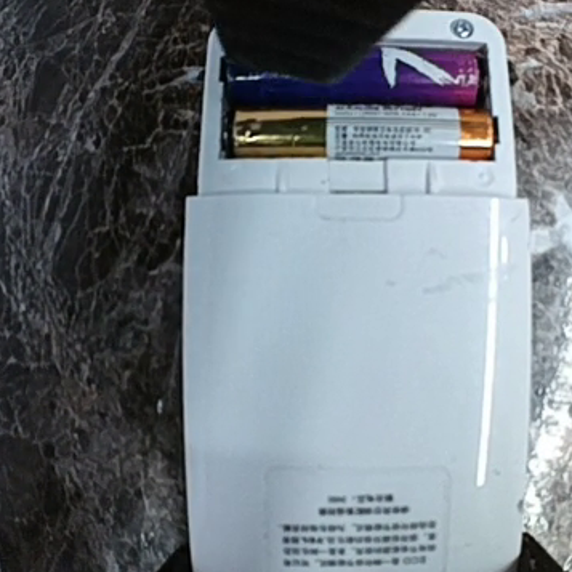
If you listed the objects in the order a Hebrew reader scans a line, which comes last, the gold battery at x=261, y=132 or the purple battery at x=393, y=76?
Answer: The gold battery
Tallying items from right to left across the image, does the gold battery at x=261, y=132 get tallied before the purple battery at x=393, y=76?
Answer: No
